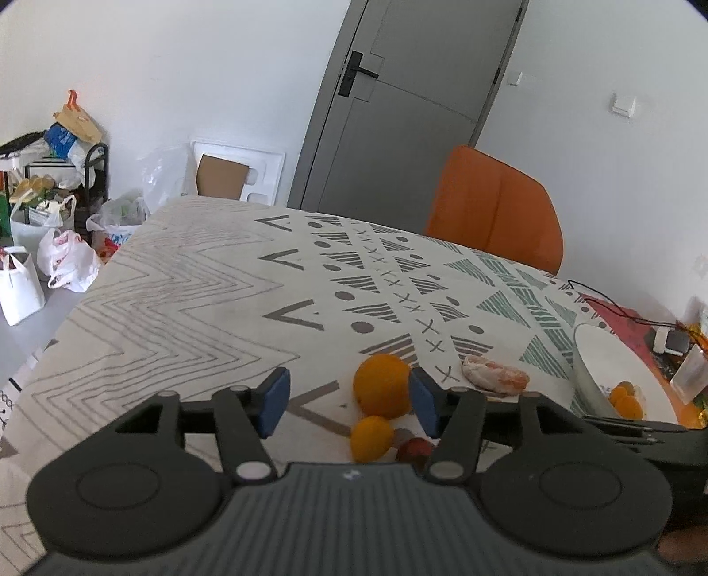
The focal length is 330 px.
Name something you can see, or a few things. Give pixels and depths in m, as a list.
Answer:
- orange chair (493,208): 0.782 m
- rack (105,172): 1.218 m
- white plate (619,367): 0.325 m

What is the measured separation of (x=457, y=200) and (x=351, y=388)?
0.601 meters

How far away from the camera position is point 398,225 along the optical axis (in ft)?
5.839

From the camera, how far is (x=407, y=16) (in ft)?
3.681

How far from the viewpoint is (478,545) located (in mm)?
38

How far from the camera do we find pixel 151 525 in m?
0.038

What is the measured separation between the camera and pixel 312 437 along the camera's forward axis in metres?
0.169

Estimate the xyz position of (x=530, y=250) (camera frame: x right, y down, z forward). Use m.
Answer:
(0.497, -0.127, 0.815)

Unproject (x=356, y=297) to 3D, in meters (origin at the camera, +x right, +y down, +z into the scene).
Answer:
(0.004, 0.001, 0.297)

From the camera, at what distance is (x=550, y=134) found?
1100mm

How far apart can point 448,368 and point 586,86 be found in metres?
1.407

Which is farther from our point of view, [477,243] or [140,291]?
[477,243]

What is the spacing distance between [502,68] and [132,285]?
6.303 feet

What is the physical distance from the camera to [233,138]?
135.4 centimetres

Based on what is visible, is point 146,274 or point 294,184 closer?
point 146,274

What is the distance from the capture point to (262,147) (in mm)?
1416

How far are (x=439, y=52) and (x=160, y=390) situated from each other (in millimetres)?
1757

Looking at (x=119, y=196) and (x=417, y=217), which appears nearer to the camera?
(x=119, y=196)
